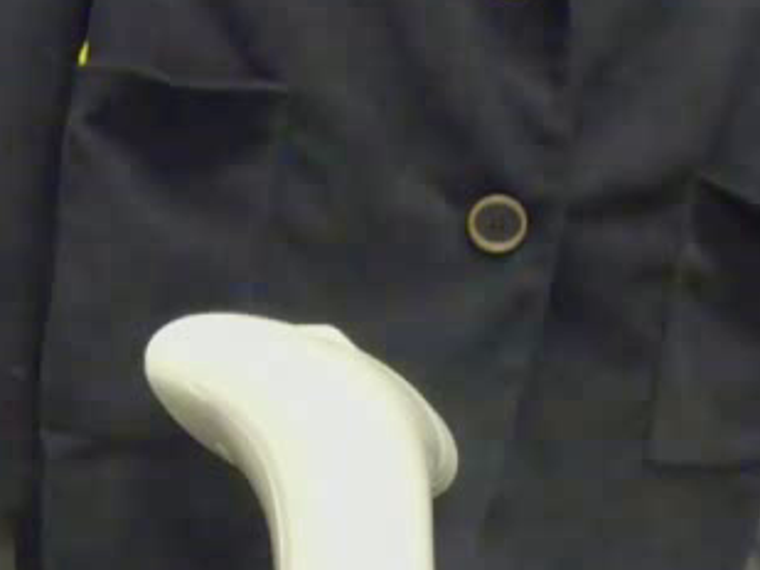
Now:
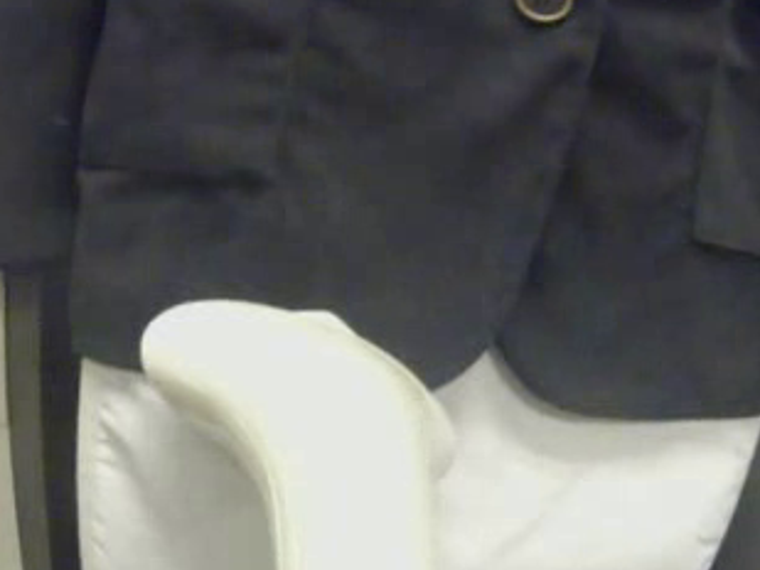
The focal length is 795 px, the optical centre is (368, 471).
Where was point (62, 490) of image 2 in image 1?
out of view
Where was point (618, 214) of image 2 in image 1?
[574, 444]
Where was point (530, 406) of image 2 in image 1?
out of view
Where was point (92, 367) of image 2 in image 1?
out of view
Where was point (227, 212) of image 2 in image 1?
[186, 470]
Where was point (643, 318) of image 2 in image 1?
[598, 541]
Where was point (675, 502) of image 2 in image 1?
out of view
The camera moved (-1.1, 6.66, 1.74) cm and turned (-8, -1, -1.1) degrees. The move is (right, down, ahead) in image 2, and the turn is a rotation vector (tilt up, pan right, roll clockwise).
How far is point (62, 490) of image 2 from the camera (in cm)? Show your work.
Match in image 1: out of view, so can't triangulate
Depth ≈ 38.7 cm
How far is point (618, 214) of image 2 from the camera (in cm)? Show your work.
Match in image 1: (574, 444)
Lens distortion: too large to triangulate
Depth ≈ 30.4 cm
